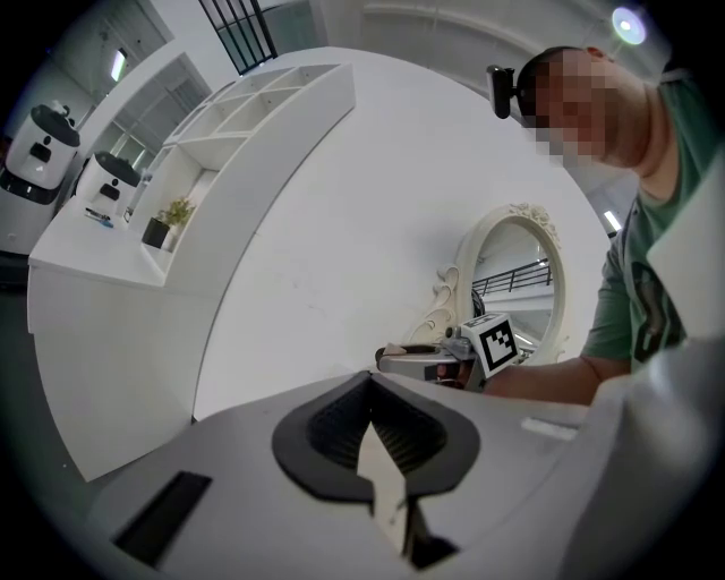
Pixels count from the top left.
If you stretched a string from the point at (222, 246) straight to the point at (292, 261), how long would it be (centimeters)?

Around 24.7 centimeters.

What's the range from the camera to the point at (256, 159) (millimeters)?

Roughly 414 millimeters from the viewpoint.

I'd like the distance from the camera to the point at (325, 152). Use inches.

Somewhere near 24.1 inches.

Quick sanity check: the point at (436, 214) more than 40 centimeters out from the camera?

Yes

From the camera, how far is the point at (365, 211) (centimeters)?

Roughly 56.4 centimeters from the viewpoint.

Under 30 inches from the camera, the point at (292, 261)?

Yes

